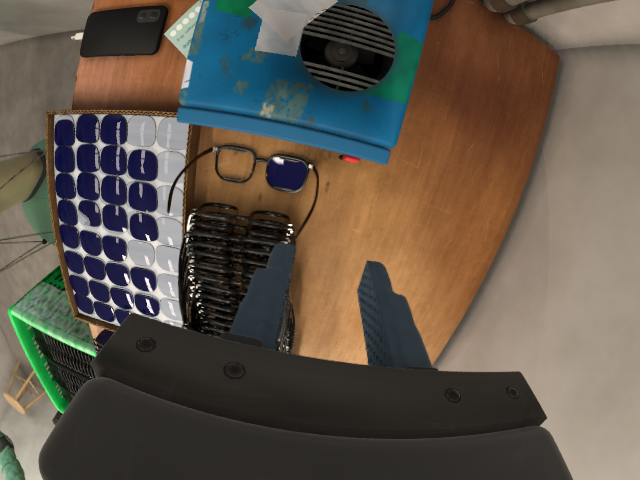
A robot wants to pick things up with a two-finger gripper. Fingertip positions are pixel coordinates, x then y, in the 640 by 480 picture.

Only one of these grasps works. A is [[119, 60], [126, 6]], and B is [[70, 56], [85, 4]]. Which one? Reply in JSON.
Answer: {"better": "A", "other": "slips"}

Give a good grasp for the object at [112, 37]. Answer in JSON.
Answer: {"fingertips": [[110, 61], [122, 6]]}

